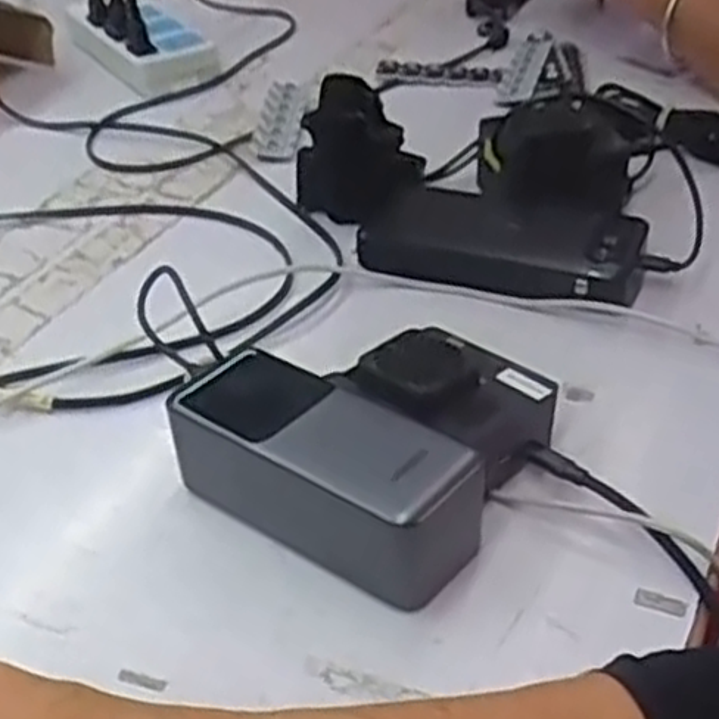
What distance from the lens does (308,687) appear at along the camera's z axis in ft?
1.17

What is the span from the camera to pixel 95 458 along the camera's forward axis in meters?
0.47

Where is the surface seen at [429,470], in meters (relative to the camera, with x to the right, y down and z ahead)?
(0.027, 0.042, 0.374)

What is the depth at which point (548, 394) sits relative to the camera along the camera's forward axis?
0.44m

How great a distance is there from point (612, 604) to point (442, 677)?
0.08 meters

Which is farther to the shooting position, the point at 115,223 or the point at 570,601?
the point at 115,223

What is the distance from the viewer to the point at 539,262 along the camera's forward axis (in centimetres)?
55.5

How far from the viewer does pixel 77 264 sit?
619 mm

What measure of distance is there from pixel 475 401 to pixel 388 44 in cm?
57.4

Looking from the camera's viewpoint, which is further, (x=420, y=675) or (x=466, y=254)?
(x=466, y=254)

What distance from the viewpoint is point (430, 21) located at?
97.0 cm

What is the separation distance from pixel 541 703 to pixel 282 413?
0.18 meters

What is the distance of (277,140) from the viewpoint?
74.1cm

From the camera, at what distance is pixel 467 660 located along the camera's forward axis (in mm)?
361

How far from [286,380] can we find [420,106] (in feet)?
1.56

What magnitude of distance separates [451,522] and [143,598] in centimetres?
12.6

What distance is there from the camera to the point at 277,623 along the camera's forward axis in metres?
0.38

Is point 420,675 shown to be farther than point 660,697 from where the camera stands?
Yes

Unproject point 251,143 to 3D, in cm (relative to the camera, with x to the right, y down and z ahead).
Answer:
(-7.5, -14.8, 74.4)

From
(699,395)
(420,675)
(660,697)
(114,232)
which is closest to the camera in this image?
(660,697)

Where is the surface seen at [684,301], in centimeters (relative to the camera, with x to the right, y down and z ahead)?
(18.3, -3.1, 56.6)

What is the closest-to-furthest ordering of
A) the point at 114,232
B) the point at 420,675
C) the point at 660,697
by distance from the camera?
1. the point at 660,697
2. the point at 420,675
3. the point at 114,232
